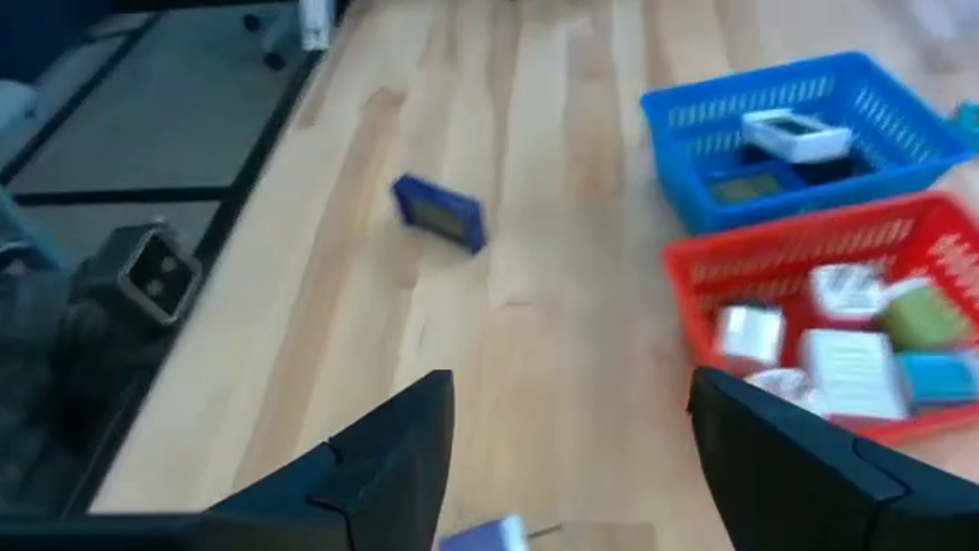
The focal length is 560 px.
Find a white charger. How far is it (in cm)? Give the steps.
Pixel: (801, 139)
Edges: (742, 120), (846, 155)
Apparent size = √((846 - 742)² + (155 - 120)²) = 110 px
True size ≈ 6.6 cm
Depth = focal length · true size / apparent size = 560 · 6.6 / 110 = 33.6 cm
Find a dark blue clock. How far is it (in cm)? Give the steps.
Pixel: (440, 211)
Edges: (393, 190), (484, 230)
Apparent size = √((484 - 393)² + (230 - 190)²) = 99 px
True size ≈ 6.5 cm
Depth = focal length · true size / apparent size = 560 · 6.5 / 99 = 36.8 cm
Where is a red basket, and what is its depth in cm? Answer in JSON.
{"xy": [913, 233], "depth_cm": 29.1}
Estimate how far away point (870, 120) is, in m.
0.353
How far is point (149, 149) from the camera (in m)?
1.748
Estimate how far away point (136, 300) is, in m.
0.305
